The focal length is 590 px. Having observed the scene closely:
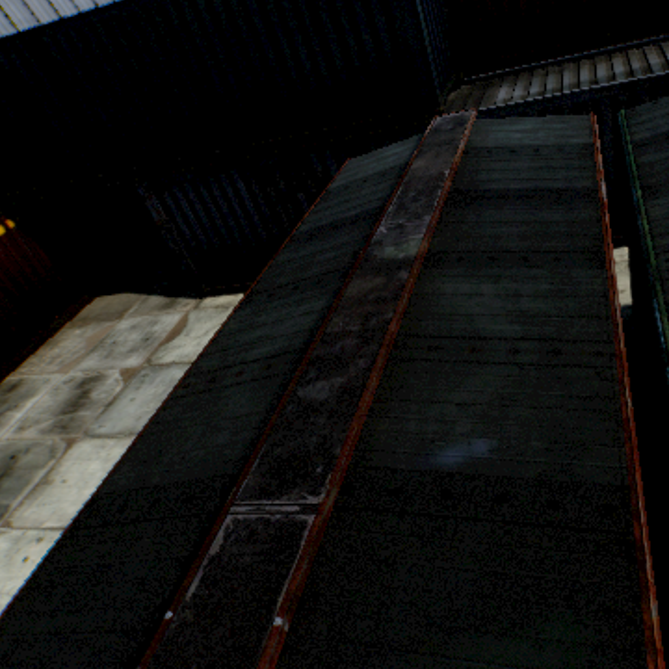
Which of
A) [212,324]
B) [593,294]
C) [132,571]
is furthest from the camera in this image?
[212,324]

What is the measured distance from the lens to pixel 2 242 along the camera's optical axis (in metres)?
14.9

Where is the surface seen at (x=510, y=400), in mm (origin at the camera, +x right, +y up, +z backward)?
(1003, -373, -3254)

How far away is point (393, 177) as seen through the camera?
21.7 ft

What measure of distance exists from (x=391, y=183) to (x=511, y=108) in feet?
15.3

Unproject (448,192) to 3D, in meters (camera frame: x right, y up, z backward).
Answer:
(1.12, 1.38, -5.65)

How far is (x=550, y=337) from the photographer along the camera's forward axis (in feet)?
11.9

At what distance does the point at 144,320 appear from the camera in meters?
14.8

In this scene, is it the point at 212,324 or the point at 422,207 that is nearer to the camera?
the point at 422,207

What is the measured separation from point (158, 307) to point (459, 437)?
13.0 metres

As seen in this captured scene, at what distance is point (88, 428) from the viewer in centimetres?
1171

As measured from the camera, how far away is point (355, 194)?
6.74m

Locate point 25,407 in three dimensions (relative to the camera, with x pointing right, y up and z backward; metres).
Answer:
(-6.10, -1.48, -13.17)

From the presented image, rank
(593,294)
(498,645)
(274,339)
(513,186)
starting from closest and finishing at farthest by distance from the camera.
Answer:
(498,645), (593,294), (274,339), (513,186)

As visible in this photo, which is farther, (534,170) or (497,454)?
(534,170)

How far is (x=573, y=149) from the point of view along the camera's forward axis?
599cm

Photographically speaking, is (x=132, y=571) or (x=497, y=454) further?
(x=132, y=571)

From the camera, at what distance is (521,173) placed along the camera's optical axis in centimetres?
572

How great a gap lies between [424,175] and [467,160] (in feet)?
2.41

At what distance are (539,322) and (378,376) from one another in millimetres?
1180

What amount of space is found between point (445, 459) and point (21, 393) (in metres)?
12.9

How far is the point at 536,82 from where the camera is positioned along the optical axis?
35.3ft

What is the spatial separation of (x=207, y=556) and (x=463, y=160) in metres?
4.89
